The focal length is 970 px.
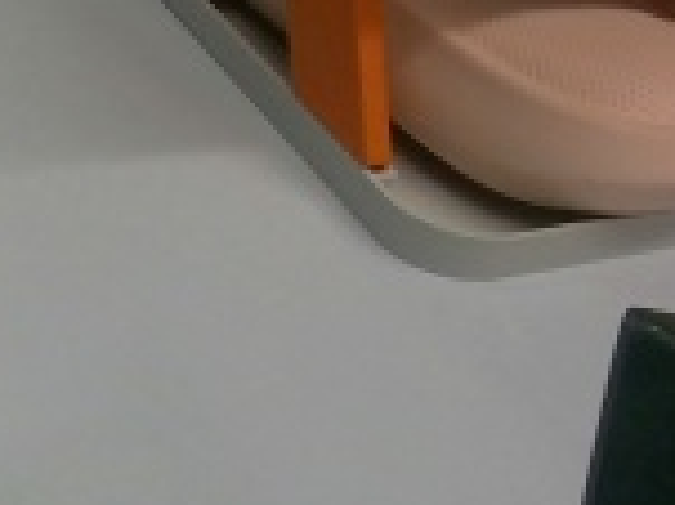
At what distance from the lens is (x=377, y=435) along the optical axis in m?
0.188

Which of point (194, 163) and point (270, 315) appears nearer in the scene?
point (270, 315)

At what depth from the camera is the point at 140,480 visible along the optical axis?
0.539 ft

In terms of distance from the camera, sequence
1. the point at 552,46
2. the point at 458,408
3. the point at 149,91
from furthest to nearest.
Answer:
the point at 149,91 → the point at 552,46 → the point at 458,408

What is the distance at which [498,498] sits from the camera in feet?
0.602

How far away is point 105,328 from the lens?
0.630 ft

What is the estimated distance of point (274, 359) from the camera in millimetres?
198

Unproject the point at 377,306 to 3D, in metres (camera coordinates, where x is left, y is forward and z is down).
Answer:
(-0.008, 0.219, 0.012)

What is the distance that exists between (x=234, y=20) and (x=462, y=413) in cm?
15.6

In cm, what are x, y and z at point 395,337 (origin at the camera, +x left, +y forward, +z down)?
(-1.1, 21.2, 1.8)

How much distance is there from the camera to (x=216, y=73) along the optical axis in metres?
0.289

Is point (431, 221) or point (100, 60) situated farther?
point (100, 60)

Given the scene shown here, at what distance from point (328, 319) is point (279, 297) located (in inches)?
0.45

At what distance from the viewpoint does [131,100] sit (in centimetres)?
26.6

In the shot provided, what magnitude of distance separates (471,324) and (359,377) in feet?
0.112

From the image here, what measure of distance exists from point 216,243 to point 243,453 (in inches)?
2.47

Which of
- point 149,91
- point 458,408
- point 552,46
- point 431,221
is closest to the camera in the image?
point 458,408

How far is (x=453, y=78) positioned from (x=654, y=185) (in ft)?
0.166

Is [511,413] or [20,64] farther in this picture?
[20,64]

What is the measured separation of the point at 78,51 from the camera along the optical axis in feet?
0.923

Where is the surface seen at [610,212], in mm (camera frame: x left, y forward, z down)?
(-61, 248, -9)

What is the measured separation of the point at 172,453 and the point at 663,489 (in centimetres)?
9.6

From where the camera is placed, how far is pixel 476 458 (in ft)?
0.625
